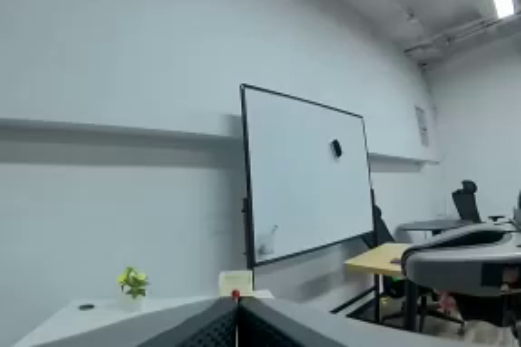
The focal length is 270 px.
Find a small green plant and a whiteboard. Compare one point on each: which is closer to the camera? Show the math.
Small green plant: at (133, 284), depth: about 87.7 cm
Whiteboard: at (304, 175), depth: about 153.2 cm
Compare the depths: 87.7 < 153.2
Closer: small green plant
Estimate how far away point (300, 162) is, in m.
1.533
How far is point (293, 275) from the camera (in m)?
1.775
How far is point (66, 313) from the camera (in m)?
0.820
